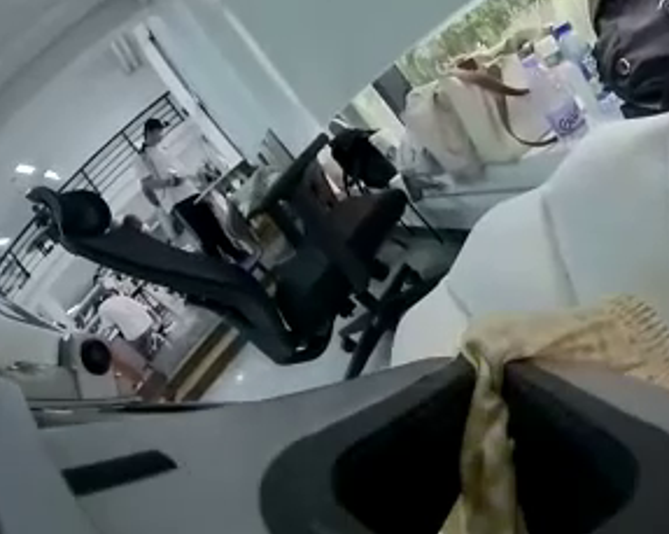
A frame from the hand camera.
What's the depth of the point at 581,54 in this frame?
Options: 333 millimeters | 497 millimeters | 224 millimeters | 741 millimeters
497 millimeters
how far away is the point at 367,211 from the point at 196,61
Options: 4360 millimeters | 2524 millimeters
2524 millimeters
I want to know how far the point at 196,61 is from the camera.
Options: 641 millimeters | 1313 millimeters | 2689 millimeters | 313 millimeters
2689 millimeters
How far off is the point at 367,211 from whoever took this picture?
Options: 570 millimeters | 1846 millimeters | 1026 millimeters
1026 millimeters
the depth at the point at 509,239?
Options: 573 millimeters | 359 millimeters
573 millimeters
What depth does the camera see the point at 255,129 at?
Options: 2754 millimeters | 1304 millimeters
2754 millimeters
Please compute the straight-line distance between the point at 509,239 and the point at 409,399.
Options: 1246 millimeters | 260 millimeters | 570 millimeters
570 millimeters
